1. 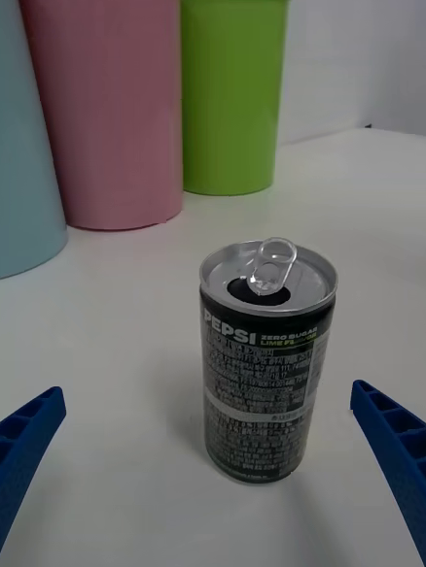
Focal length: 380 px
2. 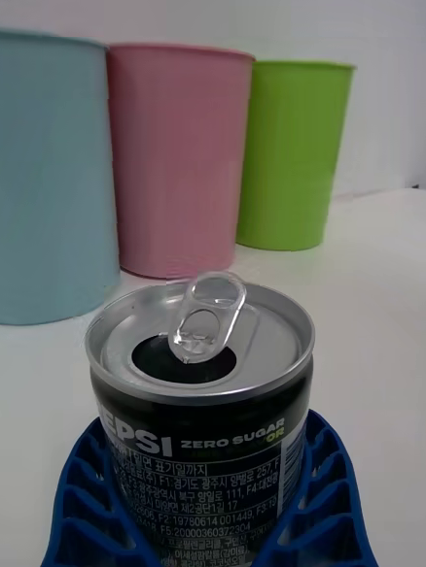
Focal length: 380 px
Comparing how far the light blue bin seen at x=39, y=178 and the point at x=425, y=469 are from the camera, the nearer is the point at x=425, y=469.
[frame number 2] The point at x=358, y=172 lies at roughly 0.76 meters from the camera.
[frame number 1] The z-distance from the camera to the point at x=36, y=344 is 0.27 meters.
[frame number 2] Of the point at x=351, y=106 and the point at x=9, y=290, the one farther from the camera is the point at x=351, y=106.
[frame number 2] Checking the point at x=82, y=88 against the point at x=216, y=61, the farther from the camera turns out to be the point at x=216, y=61.
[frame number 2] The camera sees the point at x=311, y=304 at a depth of 0.38 meters.
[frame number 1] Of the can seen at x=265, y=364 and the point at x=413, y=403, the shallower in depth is the can seen at x=265, y=364.
